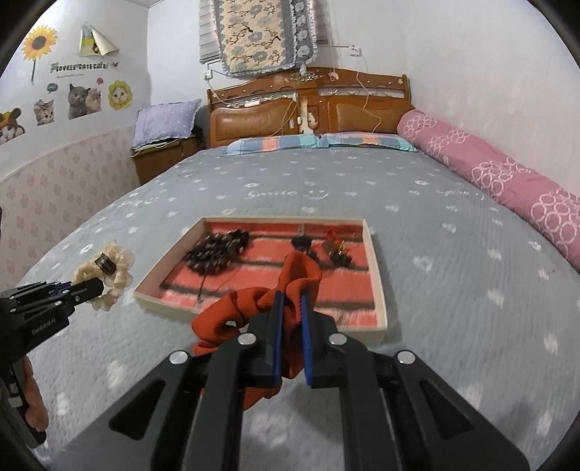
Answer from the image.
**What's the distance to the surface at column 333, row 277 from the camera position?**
~1.0 ft.

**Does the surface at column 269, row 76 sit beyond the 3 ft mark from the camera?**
Yes.

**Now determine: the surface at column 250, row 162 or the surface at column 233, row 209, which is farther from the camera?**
The surface at column 250, row 162.

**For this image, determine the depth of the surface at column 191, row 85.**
~5.3 ft.

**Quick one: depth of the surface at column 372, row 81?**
~4.8 ft.

